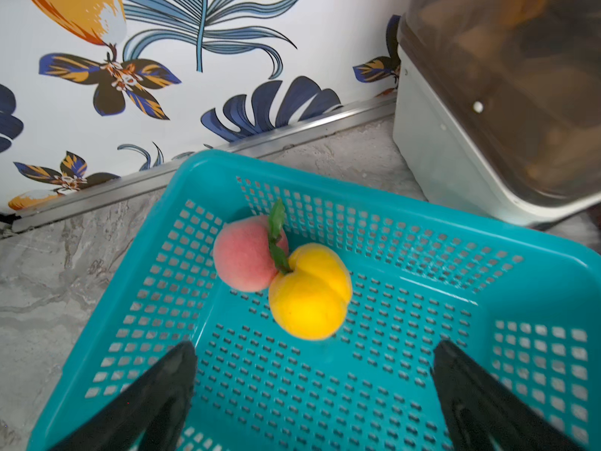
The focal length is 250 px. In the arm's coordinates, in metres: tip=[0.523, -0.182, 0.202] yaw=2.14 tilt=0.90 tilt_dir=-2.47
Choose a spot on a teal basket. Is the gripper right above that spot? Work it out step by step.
Teal basket: pixel (390, 207)
Going straight down, the gripper lands at: (339, 343)
Offset right in the picture ~ 0.048 m
Offset up in the picture ~ 0.092 m
Picture right, in the arm's axes = (cos(yaw), sin(yaw)) = (cos(2.14), sin(2.14)) = (-0.539, 0.842)
Picture up, in the arm's axes = (-sin(yaw), cos(yaw)) = (-0.842, -0.539)
Move = offset right * picture right + offset up * picture up = 0.048 * (-0.539, 0.842) + 0.092 * (-0.842, -0.539) = (-0.103, -0.009) m
New position = tip + move = (0.523, -0.182) + (-0.103, -0.009) = (0.420, -0.191) m
Distance to move = sqrt((-0.103)**2 + (-0.009)**2) = 0.103 m
Lined up (within 0.02 m)? 0.103 >= 0.02, so no
